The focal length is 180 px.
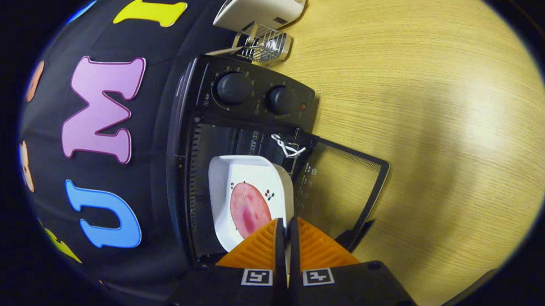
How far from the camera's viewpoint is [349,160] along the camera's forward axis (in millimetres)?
224

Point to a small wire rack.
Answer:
[265, 44]

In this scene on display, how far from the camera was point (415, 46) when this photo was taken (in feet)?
0.431

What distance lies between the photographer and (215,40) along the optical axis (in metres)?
0.523

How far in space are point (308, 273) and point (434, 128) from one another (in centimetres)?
19.0

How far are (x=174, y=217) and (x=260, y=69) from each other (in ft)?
0.765

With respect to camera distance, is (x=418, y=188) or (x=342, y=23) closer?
(x=418, y=188)

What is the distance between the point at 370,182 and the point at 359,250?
0.386ft

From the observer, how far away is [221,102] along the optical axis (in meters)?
0.176

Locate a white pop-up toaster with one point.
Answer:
(260,3)

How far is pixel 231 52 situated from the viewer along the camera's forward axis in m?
0.330

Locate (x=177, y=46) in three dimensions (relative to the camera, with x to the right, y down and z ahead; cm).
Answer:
(-33.6, -40.7, 46.0)

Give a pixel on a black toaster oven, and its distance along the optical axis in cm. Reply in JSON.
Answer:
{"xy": [240, 124], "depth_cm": 20.4}

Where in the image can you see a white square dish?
(248,185)

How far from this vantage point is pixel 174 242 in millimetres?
598

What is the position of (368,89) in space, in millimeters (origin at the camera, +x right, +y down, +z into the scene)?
(120, -93, 198)

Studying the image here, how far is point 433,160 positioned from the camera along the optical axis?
0.448ft

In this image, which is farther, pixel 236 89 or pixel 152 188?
pixel 152 188

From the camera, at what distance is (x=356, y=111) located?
0.706 feet

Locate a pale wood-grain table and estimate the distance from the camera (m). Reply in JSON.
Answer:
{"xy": [431, 107], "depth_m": 0.134}

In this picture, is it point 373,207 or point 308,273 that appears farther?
point 373,207

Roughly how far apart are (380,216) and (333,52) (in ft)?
0.927
